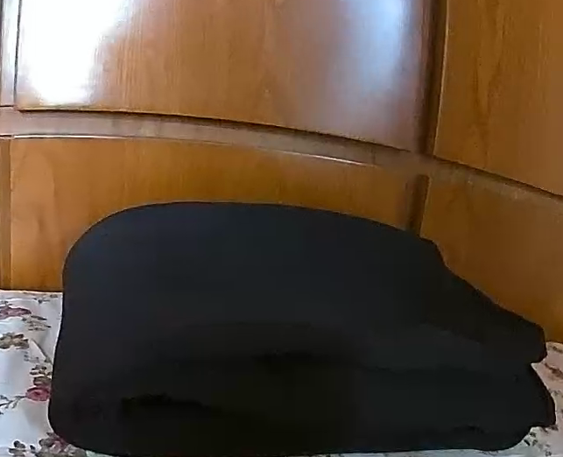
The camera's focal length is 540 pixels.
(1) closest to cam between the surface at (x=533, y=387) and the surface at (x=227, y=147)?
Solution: the surface at (x=533, y=387)
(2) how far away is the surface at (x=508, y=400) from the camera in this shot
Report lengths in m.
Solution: around 0.272 m
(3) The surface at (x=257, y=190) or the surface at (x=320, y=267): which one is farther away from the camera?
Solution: the surface at (x=257, y=190)
